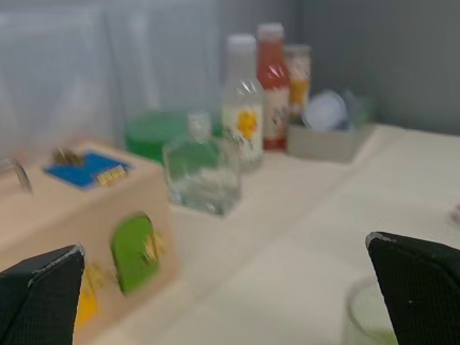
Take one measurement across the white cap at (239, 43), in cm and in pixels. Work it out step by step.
Physical size ≈ 3.9 cm
Opposite edges: (227, 43), (255, 43)
Size in pixels = 255 - 227 = 28 px
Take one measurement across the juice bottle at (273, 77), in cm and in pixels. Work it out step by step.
Physical size ≈ 19.4 cm
Opposite edges: (273, 24), (273, 150)
Size in pixels = 150 - 24 = 126 px
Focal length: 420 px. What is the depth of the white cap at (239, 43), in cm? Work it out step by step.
Distance = focal length · physical size / size in pixels = 420 · 3.9 / 28 = 58.5 cm
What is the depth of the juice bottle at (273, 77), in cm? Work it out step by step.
Distance = focal length · physical size / size in pixels = 420 · 19.4 / 126 = 64.7 cm
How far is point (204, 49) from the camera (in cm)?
58.1
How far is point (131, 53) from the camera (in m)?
0.515
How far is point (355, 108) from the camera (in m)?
0.736
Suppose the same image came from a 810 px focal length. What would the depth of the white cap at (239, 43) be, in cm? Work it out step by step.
Distance = focal length · physical size / size in pixels = 810 · 3.9 / 28 = 112.8 cm
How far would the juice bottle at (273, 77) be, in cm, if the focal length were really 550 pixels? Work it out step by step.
Distance = focal length · physical size / size in pixels = 550 · 19.4 / 126 = 84.7 cm
